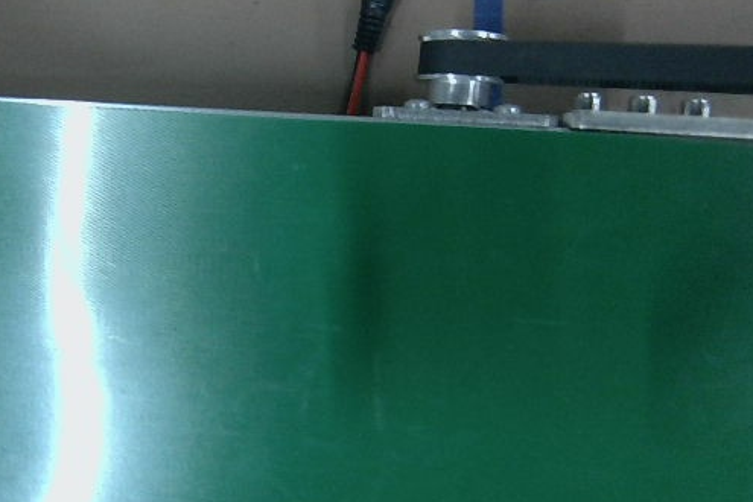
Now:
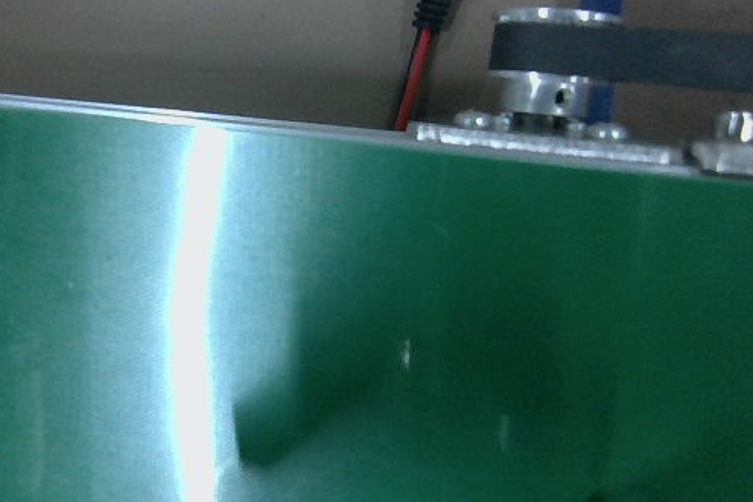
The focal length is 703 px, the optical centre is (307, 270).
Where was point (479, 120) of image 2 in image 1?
[422, 104]
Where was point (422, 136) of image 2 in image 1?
[385, 114]
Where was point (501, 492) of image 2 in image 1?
[455, 371]
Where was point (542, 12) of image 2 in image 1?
[454, 32]
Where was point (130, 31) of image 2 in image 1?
[119, 57]
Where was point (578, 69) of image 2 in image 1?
[483, 70]
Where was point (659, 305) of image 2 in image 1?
[551, 222]
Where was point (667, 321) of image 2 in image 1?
[557, 233]
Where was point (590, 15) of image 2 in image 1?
[487, 34]
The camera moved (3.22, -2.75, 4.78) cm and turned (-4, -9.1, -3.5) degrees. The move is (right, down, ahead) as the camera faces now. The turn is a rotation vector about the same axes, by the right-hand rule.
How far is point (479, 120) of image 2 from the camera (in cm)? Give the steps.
Match in image 1: (422, 104)
Lens distortion: small
Without the rotation = (422, 104) rotated by (4, 9.1, 3.5) degrees = (557, 54)
Parallax in x = 557 - 479 = 78 px
Pixels from centre = 557 - 307 = 250 px
Depth = (focal length * move right - pixels from centre * move ahead) / parallax = (703 * 3.22 - 250 * 4.78) / 78 = (2263.66 - 1195) / 78 = 1068.66 / 78 = 13.7 cm
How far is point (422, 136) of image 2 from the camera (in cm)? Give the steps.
Match in image 1: (385, 114)
Lens distortion: small
Without the rotation = (385, 114) rotated by (4, 9.1, 3.5) degrees = (515, 64)
Parallax in x = 515 - 422 = 93 px
Pixels from centre = 515 - 307 = 208 px
Depth = (focal length * move right - pixels from centre * move ahead) / parallax = (703 * 3.22 - 208 * 4.78) / 93 = (2263.66 - 994.24) / 93 = 1269.42 / 93 = 13.6 cm
